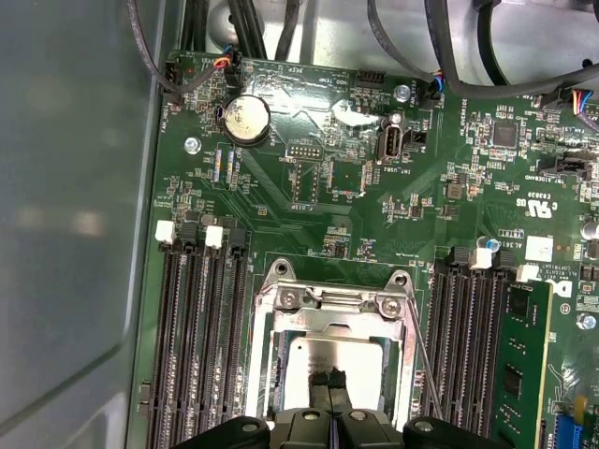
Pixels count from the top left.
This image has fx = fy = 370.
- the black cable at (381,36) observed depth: 5.1 inches
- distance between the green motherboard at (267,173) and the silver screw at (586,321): 6.6 inches
